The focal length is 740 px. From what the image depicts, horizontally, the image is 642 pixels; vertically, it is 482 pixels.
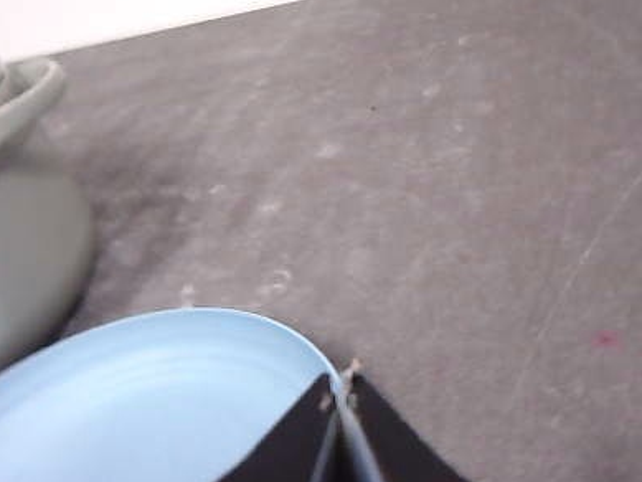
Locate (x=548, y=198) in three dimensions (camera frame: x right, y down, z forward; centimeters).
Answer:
(11.1, -2.1, 36.1)

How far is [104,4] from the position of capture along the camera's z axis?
81.7cm

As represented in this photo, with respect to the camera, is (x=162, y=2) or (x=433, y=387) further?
(x=162, y=2)

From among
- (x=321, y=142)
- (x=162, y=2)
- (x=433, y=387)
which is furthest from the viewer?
(x=162, y=2)

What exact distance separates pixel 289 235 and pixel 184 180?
12.5 centimetres

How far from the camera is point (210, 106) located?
0.597m

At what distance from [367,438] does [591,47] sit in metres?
0.443

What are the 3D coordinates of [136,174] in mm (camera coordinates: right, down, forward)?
(-130, -47, 529)

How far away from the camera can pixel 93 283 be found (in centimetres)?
42.6

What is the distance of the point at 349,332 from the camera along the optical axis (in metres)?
0.327

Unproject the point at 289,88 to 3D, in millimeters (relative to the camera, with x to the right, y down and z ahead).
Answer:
(-24, -119, 579)

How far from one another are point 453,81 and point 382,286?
0.211 meters

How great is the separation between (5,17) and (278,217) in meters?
0.587

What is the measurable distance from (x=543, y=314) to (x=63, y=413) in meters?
0.209

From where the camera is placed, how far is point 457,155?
0.421 m

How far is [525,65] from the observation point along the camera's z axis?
490 mm

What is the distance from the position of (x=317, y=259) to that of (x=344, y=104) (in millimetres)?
179

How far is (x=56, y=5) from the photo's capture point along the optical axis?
2.723ft

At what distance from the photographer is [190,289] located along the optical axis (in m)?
0.391

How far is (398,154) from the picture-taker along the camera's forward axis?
444 millimetres

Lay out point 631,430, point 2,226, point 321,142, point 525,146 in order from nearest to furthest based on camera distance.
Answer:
point 631,430 < point 2,226 < point 525,146 < point 321,142

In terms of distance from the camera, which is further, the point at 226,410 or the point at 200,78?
the point at 200,78
